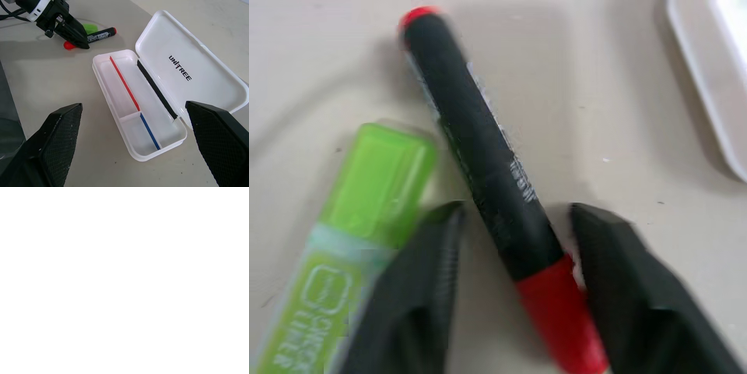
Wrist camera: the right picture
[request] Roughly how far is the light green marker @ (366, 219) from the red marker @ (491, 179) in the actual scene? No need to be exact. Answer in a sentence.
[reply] The straight-line distance between the light green marker @ (366, 219) and the red marker @ (491, 179) is 37 millimetres.
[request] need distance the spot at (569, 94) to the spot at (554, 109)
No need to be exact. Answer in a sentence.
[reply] The spot at (554, 109) lies at a distance from the spot at (569, 94) of about 8 millimetres.
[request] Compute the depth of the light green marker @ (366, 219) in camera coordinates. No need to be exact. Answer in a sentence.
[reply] The light green marker @ (366, 219) lies at roughly 87 millimetres from the camera.
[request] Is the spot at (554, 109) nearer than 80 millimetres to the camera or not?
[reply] nope
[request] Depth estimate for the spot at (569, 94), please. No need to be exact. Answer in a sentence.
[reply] Measured from the camera, the spot at (569, 94) is 108 millimetres away.
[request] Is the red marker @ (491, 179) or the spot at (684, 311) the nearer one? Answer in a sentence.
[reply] For the red marker @ (491, 179) versus the spot at (684, 311), closer to the camera is the spot at (684, 311).
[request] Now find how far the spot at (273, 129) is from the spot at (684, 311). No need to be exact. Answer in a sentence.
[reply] As the crow flies, the spot at (684, 311) to the spot at (273, 129) is 129 millimetres.
